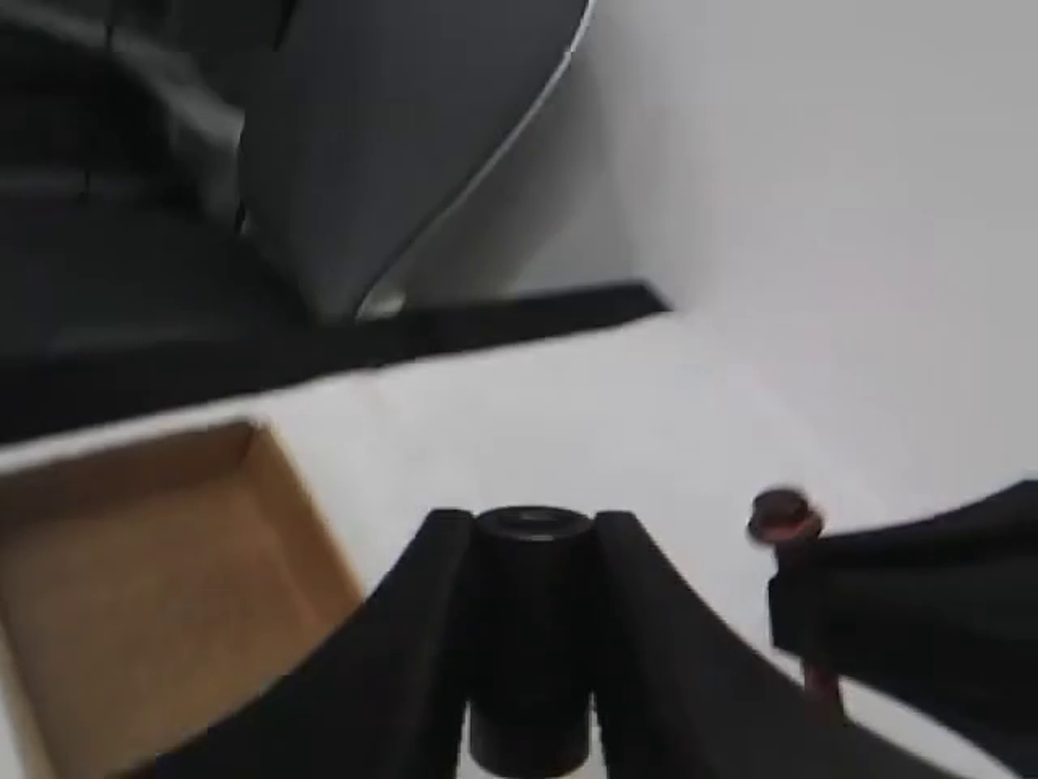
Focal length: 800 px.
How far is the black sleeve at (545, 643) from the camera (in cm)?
10.3
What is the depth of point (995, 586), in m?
0.185
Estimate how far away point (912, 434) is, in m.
0.689
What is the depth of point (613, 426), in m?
0.667
